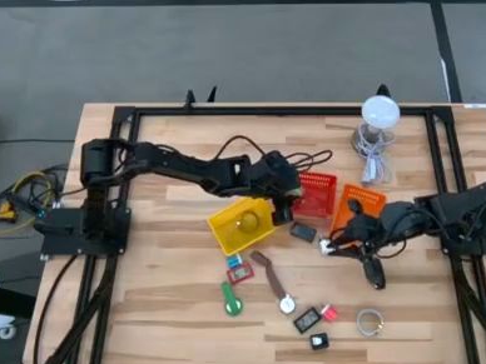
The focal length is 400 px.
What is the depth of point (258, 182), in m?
0.85
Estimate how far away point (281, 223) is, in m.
0.94
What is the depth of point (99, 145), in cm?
71.1
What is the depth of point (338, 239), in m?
0.88
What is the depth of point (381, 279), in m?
0.81
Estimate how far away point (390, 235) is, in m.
0.81
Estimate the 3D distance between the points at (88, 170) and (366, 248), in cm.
55.8
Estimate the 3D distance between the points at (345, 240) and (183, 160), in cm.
39.3
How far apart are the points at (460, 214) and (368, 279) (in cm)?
21.6
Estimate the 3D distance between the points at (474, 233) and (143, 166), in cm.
72.4
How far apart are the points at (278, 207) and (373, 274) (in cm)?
27.6
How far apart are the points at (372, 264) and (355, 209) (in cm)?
12.7
